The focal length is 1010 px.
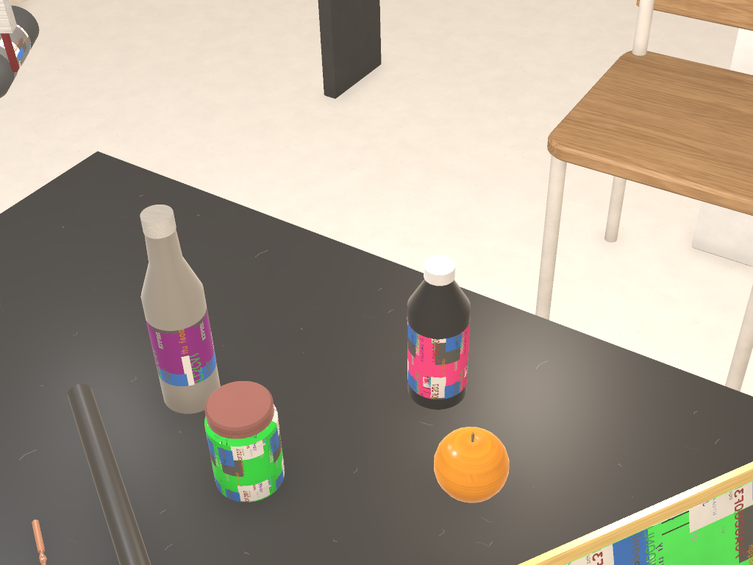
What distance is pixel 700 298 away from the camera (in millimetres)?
2121

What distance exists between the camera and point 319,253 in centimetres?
124.4

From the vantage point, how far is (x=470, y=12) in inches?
126.92

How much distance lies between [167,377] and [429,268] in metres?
0.288

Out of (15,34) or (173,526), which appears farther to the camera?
(15,34)

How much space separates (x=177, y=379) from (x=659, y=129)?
109.4 cm

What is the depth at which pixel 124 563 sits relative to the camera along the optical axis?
34.45 inches

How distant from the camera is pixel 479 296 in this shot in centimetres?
117.4

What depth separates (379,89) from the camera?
285.1 centimetres

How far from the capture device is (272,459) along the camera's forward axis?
3.037 ft

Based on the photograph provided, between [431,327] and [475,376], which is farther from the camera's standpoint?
[475,376]

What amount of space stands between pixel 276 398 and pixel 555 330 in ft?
1.048

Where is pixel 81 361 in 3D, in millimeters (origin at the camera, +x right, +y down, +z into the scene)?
(-322, 86, 1105)

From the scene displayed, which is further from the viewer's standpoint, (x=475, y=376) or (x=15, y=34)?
(x=15, y=34)

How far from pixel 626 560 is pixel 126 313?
694 mm

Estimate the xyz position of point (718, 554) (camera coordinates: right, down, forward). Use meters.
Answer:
(0.236, 0.187, 0.697)

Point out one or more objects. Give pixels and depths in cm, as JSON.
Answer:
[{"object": "jar", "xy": [244, 441], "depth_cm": 89.5}]

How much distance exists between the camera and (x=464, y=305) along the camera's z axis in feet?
3.195
